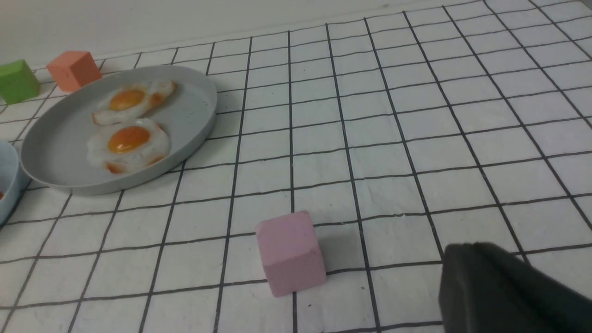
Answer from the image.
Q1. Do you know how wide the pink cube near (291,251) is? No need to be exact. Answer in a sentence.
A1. The width across the pink cube near (291,251) works out to 0.03m.

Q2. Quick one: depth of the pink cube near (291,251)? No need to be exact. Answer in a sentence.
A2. The z-distance from the camera to the pink cube near (291,251) is 0.24m.

